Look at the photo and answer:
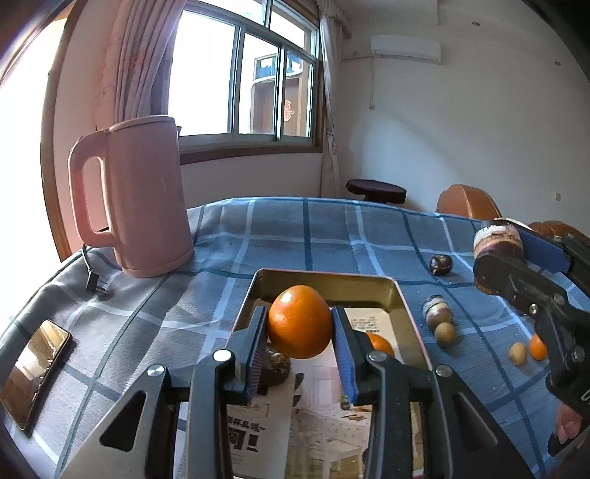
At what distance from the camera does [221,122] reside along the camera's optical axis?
4.032ft

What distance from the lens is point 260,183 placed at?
1.61m

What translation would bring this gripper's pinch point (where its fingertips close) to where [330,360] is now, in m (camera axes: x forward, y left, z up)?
(0.058, -0.031, -0.061)

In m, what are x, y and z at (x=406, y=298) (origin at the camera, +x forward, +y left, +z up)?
(0.268, -0.142, -0.057)

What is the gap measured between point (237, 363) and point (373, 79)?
2875mm

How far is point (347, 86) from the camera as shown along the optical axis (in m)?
2.08

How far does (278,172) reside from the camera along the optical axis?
1771 mm

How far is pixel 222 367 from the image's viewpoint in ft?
0.23

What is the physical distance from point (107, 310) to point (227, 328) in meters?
0.17

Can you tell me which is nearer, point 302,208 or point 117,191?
point 117,191

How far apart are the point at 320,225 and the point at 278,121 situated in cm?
165.0

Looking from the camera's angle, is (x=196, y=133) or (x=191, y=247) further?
(x=196, y=133)

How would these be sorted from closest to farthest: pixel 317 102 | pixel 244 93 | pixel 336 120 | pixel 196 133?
pixel 196 133 < pixel 244 93 < pixel 317 102 < pixel 336 120

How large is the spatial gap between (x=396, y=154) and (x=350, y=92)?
921 millimetres

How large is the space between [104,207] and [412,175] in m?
2.64

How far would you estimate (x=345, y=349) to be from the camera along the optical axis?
0.274 feet

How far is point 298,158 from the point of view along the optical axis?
196.8cm

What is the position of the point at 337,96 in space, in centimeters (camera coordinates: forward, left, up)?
(214.1, -47.5, 183.0)

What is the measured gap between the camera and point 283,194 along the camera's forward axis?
191.8 centimetres

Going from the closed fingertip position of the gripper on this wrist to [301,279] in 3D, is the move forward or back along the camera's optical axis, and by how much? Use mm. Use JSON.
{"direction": "forward", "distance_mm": 109}

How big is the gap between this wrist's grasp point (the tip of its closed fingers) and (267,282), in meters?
0.12

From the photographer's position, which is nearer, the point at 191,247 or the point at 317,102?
the point at 191,247

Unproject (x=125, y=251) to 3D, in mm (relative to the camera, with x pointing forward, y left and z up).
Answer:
(263, 250, 4)

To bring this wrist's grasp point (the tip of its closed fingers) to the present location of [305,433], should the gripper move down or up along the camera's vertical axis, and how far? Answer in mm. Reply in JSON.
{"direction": "down", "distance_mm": 93}

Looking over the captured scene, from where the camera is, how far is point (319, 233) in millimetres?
395

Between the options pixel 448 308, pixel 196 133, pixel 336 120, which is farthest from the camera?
pixel 336 120

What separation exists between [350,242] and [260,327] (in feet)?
1.02
